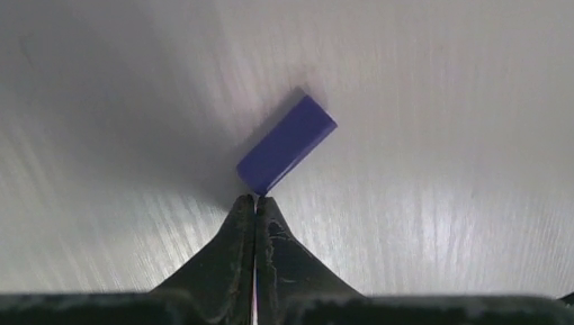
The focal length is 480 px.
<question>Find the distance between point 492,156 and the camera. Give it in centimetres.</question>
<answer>18.4 cm.</answer>
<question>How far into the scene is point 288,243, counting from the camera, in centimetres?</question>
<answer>10.4 cm.</answer>
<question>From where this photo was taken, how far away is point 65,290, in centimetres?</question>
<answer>14.2 cm.</answer>
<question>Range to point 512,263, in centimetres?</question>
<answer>22.8 cm.</answer>
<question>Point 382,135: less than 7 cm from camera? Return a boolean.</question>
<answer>False</answer>
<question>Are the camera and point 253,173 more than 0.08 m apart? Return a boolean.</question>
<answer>True</answer>
